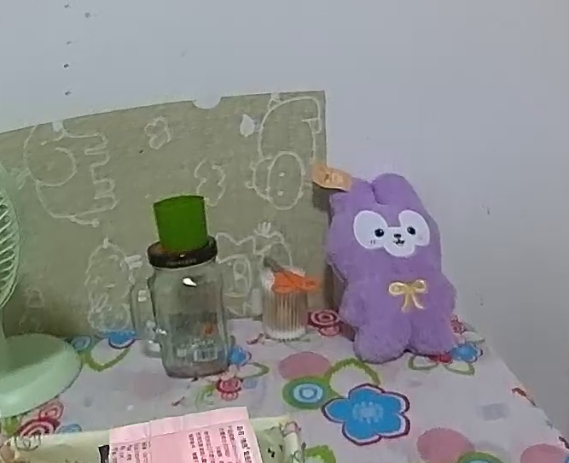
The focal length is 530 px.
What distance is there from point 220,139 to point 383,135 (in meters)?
0.203

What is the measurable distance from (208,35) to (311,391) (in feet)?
1.372

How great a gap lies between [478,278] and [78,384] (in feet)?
1.833

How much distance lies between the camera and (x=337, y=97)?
63.6 cm

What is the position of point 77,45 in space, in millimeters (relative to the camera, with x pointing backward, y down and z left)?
(-570, -234, 234)

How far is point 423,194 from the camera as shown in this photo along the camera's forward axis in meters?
0.684

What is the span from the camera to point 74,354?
580 millimetres

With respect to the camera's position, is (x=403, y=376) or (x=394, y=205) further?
(x=394, y=205)

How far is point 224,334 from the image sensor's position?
21.53 inches

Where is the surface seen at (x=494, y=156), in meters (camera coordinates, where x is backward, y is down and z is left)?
(-0.684, -0.114, -0.289)

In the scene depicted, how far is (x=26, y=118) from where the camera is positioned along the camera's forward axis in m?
0.582

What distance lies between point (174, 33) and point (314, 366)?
1.359ft

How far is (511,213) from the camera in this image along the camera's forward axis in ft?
2.329

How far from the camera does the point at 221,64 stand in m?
0.605

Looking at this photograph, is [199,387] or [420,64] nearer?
[199,387]

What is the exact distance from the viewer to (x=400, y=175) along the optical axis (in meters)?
0.673

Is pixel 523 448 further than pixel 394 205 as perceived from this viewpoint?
No

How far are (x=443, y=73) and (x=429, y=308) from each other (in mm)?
306

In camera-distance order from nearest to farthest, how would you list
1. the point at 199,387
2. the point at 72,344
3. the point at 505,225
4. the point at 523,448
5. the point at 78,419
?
the point at 523,448 → the point at 78,419 → the point at 199,387 → the point at 72,344 → the point at 505,225

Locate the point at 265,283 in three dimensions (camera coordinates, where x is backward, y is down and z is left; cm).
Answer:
(-60.9, 6.0, 2.2)

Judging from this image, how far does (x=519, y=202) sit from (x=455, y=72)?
0.204 meters

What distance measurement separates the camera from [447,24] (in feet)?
2.058

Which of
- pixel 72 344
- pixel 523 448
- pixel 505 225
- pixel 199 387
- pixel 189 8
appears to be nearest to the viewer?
pixel 523 448
